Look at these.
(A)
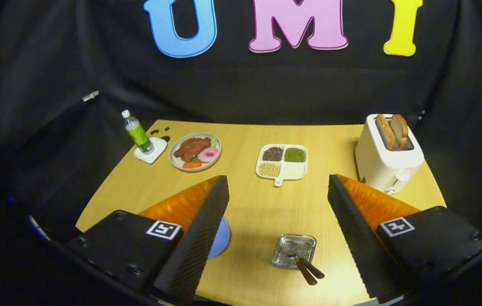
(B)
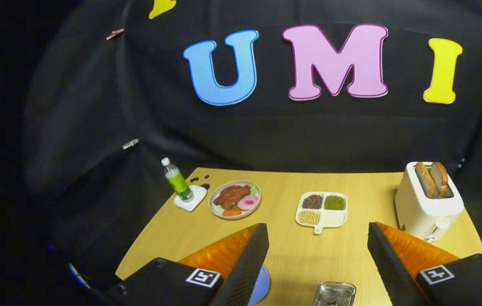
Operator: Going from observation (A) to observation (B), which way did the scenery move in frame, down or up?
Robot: down
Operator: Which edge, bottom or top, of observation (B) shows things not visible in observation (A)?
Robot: top
